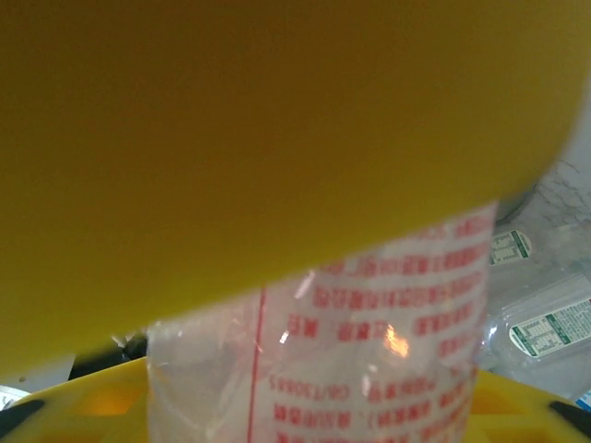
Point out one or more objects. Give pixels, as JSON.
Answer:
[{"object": "red-printed bottle", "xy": [369, 351]}]

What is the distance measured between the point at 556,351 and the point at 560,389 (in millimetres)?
55

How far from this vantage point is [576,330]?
0.276 meters

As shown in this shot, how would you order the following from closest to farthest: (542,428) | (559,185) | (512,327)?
(542,428) < (512,327) < (559,185)

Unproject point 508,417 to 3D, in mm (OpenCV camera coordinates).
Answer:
(35, 32, 59)

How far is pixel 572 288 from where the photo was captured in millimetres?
281

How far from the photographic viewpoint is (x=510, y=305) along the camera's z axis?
306 millimetres

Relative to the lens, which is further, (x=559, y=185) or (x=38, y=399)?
(x=559, y=185)

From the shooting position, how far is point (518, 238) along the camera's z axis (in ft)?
1.099

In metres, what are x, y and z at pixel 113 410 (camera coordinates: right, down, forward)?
(-0.035, 0.035, 0.069)

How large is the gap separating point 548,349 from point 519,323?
28mm

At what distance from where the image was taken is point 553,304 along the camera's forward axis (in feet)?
0.922

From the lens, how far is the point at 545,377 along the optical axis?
0.320 metres

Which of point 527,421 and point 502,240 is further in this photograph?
point 502,240

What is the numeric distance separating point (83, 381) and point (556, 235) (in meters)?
0.397

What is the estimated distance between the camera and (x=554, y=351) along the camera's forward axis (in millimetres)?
286

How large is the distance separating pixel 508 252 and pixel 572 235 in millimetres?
62

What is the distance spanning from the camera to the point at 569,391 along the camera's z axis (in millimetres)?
309
